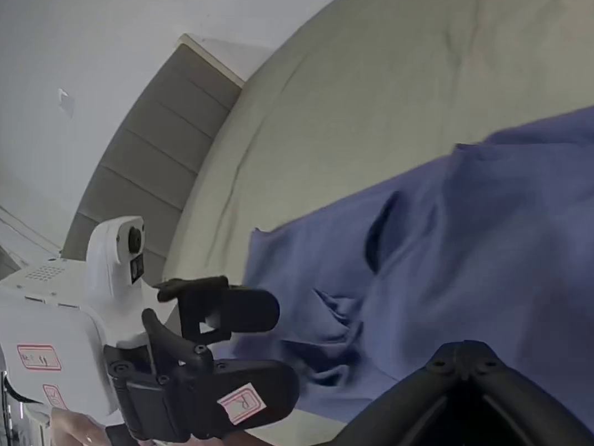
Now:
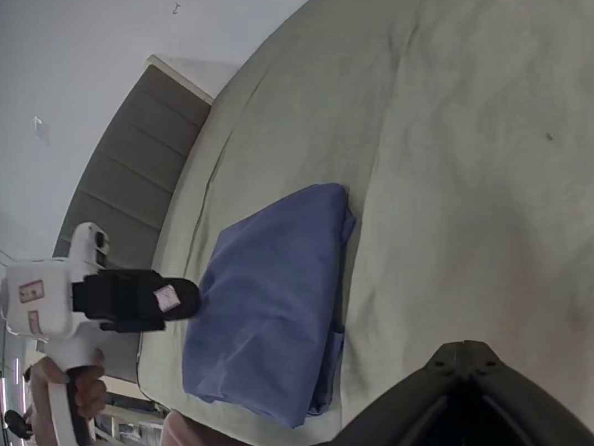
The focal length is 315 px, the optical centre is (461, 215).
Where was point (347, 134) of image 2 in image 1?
[402, 131]
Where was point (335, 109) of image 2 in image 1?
[387, 104]
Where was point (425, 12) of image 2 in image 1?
[484, 11]
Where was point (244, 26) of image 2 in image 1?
[281, 11]
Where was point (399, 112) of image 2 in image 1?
[461, 114]
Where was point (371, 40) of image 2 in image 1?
[424, 35]
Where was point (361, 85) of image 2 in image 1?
[416, 82]
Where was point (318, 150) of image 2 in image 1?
[368, 146]
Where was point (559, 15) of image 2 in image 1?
out of view
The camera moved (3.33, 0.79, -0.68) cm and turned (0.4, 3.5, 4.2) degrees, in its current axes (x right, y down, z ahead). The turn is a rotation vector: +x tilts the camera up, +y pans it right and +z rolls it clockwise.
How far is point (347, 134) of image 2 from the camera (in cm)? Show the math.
Match in image 1: (402, 131)
Lens distortion: too large to triangulate
Estimated depth ≈ 29.1 cm
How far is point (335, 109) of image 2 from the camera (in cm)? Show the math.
Match in image 1: (387, 104)
Lens distortion: too large to triangulate
Estimated depth ≈ 32.7 cm
